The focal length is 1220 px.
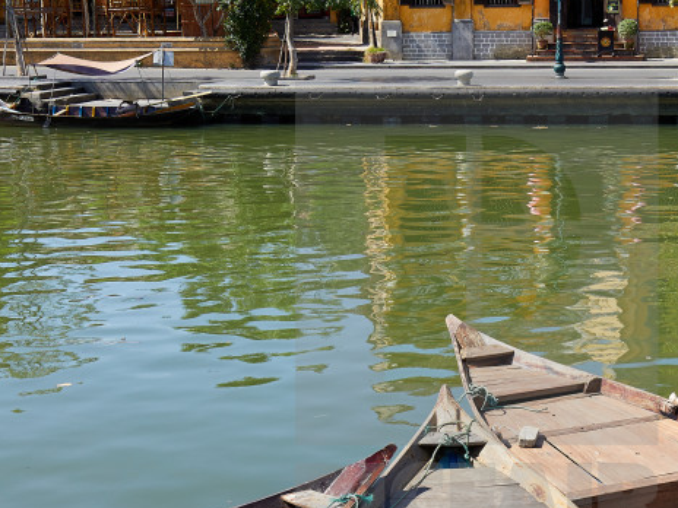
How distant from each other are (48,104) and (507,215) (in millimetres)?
14686

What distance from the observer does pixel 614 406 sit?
9.01 metres

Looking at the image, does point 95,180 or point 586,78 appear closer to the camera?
point 95,180

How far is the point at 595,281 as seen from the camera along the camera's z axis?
14415mm

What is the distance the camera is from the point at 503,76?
3265 cm

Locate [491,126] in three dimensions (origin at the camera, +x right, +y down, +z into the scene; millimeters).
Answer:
(3652, -3058, 28861)

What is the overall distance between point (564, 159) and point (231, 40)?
50.1 ft

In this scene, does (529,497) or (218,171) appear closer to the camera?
(529,497)

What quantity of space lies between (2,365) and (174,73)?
24.3 m

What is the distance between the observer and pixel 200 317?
43.6 feet

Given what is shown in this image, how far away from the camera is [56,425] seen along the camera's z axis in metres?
10.3

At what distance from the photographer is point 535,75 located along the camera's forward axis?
33.0 metres

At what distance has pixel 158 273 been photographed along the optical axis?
15334 millimetres

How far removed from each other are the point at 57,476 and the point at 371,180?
13553 mm

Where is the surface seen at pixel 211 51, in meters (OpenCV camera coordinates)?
(-3.77, -6.06, 37.00)

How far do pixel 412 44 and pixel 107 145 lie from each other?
13.8 metres

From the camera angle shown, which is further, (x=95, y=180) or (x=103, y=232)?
(x=95, y=180)

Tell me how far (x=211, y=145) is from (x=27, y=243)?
32.9 ft

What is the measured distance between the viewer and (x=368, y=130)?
2885 cm

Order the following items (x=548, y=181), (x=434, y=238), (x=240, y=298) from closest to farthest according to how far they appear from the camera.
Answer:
(x=240, y=298) < (x=434, y=238) < (x=548, y=181)

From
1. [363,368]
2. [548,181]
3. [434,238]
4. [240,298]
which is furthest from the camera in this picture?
[548,181]

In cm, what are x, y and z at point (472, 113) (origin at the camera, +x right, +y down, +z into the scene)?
(320, -337, 2889)

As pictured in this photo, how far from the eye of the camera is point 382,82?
3184cm
